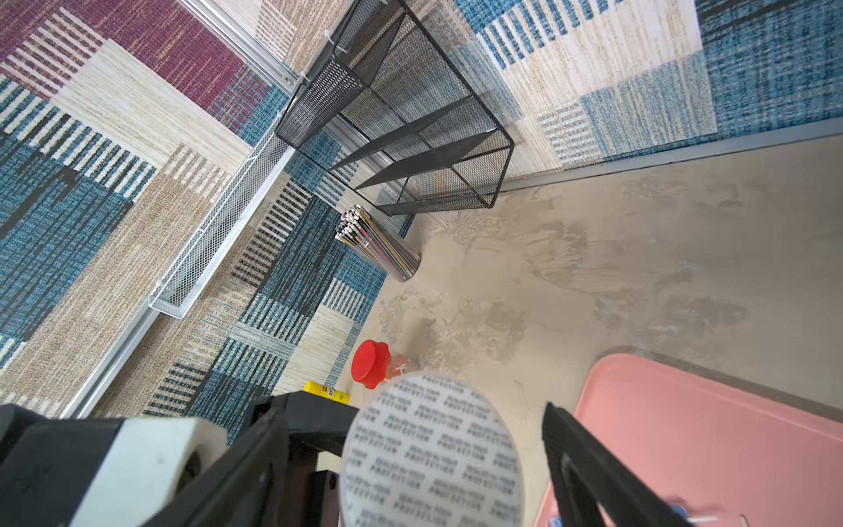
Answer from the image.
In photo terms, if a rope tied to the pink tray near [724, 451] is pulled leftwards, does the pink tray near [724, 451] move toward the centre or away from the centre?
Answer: toward the centre
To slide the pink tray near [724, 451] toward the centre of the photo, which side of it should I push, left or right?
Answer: right
